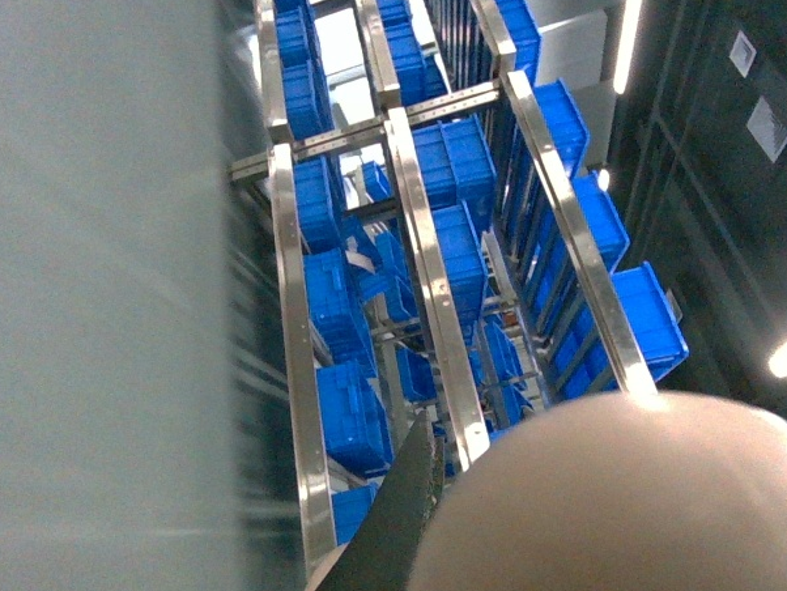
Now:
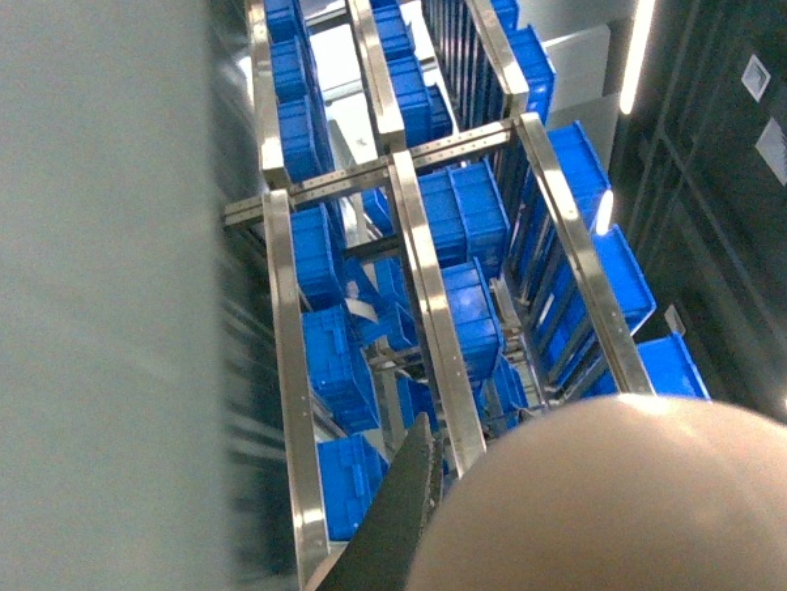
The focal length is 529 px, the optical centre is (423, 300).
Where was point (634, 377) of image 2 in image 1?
[607, 302]
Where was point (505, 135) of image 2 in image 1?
[494, 94]
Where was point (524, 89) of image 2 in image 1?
[512, 50]
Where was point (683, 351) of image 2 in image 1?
[652, 278]
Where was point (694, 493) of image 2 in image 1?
on the gripper
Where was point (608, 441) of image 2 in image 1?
on the gripper
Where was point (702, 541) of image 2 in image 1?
on the gripper
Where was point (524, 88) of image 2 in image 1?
[512, 49]
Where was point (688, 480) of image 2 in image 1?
on the gripper
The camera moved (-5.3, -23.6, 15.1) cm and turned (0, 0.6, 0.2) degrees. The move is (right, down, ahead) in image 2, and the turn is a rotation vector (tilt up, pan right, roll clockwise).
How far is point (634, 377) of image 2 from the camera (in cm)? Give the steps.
Match in image 1: (607, 302)
Lens distortion: small
Without the rotation = (607, 302) rotated by (0, -0.6, -0.2) degrees = (601, 301)
Disparity in y = 301 - 377 = -76 px
Pixels from centre = 301 - 300 = 1 px
Depth = (focal length × move down - pixels from centre × move ahead) / disparity = (529 × (-23.6) - 1 × 15.1) / (-76) = (-12484.4 - 15.1) / (-76) = -12499.5 / (-76) = 164.5 cm
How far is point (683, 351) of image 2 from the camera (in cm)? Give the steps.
Match in image 1: (652, 278)
Lens distortion: small
Without the rotation = (652, 278) rotated by (0, -0.6, -0.2) degrees = (645, 277)
Disparity in y = 277 - 351 = -74 px
Pixels from centre = 277 - 300 = -23 px
Depth = (focal length × move down - pixels from centre × move ahead) / disparity = (529 × (-23.6) - (-23) × 15.1) / (-74) = (-12484.4 - (-347.3)) / (-74) = -12137.1 / (-74) = 164.0 cm
